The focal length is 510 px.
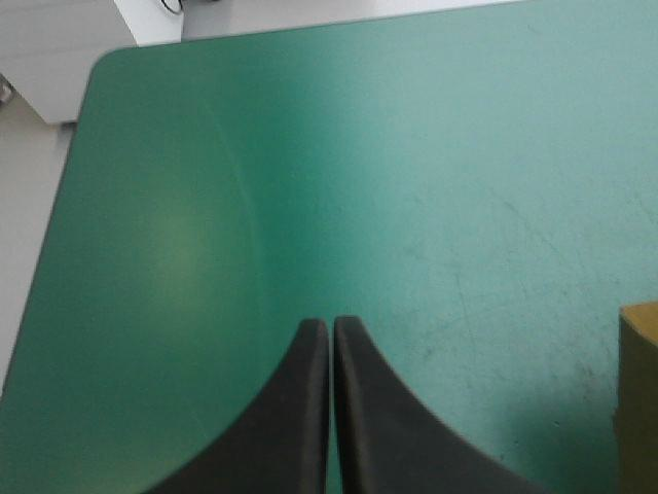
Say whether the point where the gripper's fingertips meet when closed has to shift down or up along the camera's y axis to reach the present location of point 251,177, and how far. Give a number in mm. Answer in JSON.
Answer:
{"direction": "up", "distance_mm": 70}

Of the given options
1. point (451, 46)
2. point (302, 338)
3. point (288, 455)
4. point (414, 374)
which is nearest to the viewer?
point (288, 455)

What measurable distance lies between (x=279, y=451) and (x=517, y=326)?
32.7 centimetres

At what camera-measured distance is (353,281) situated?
0.38 m

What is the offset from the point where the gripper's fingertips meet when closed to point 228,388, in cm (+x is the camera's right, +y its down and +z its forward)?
(-6.9, 8.5, 23.6)

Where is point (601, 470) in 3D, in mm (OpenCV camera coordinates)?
(168, 152, 312)

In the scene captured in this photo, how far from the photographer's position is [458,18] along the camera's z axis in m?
0.51

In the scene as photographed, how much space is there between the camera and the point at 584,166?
411 millimetres

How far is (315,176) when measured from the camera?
432mm

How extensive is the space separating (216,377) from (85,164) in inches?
9.47

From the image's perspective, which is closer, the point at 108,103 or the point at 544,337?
the point at 544,337

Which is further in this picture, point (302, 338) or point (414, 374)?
point (414, 374)

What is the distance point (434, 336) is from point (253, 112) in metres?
0.26

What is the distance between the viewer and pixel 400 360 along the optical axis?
1.155ft

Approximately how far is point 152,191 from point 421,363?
263 mm

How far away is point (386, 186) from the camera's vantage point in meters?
0.42

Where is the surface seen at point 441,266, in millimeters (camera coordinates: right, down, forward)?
(88, 33, 383)

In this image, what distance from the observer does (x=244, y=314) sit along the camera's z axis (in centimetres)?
37.8

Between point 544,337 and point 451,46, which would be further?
point 451,46

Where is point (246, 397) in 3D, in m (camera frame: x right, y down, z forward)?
(-0.054, 0.121, 0.350)

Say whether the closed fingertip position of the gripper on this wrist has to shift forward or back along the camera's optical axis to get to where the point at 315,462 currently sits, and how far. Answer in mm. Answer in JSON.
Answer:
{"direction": "back", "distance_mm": 55}

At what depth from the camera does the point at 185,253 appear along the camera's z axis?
16.04 inches

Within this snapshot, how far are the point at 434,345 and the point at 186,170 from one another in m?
0.26

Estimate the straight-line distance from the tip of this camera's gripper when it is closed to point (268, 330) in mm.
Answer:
258

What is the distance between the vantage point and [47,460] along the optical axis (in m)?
0.35

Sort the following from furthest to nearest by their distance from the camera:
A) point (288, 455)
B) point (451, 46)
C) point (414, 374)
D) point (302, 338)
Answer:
1. point (451, 46)
2. point (414, 374)
3. point (302, 338)
4. point (288, 455)

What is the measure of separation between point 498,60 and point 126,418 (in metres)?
0.43
